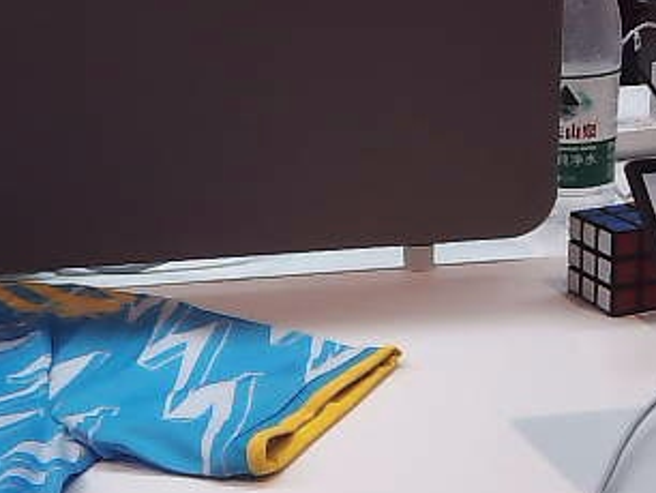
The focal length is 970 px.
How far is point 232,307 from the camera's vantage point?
73.4 cm

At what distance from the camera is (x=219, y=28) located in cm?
68.3

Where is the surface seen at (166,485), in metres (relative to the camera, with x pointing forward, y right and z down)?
(0.490, -0.083, 0.123)

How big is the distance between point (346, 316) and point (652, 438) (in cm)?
24.7

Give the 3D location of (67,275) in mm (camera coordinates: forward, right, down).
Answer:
(821, -223, 24)

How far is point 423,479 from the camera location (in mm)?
493

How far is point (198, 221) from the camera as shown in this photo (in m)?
0.730

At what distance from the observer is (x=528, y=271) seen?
0.794m

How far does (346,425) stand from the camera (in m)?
0.549

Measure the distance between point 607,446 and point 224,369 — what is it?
23.7 cm

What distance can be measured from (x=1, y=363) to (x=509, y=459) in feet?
1.125

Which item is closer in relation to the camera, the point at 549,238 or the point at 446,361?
the point at 446,361

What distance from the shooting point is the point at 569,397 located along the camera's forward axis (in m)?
0.577

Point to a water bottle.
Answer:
[588, 63]

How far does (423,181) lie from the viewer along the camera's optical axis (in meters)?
0.748

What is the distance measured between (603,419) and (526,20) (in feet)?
1.005
